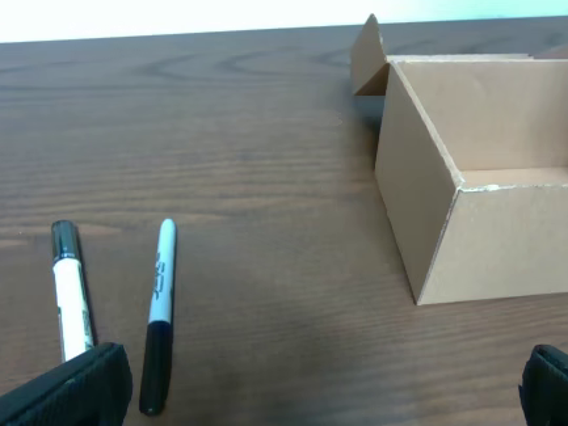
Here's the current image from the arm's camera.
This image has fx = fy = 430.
The approach-axis offset between the TCP and the box at pixel (558, 164) is 29.5 cm.
The approach-axis offset between the TCP and the white marker at pixel (74, 312) is 11.9 cm.
Lining my fingers up with the box at pixel (558, 164) takes a sideways move of 21.3 cm right.
